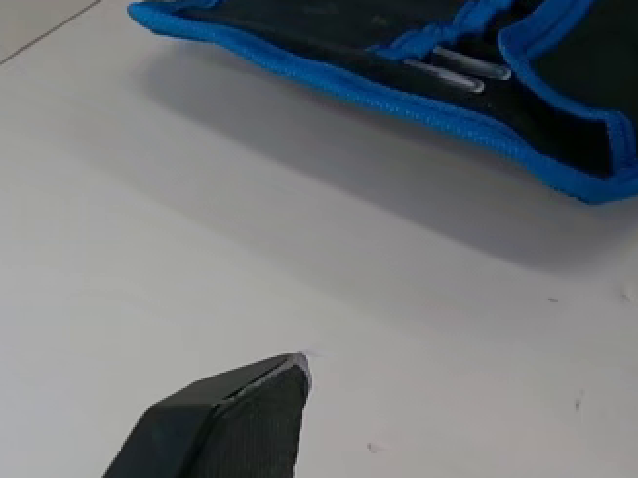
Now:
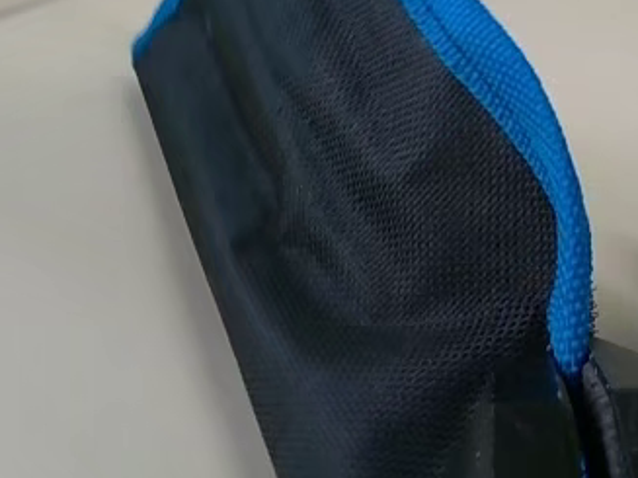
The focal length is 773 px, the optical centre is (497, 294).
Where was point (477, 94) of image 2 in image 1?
out of view
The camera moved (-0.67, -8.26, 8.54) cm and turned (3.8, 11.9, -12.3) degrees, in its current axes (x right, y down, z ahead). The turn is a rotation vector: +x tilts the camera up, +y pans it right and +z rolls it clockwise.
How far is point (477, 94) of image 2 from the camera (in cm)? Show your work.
Match in image 1: out of view, so can't triangulate
Estimated depth ≈ 11.5 cm
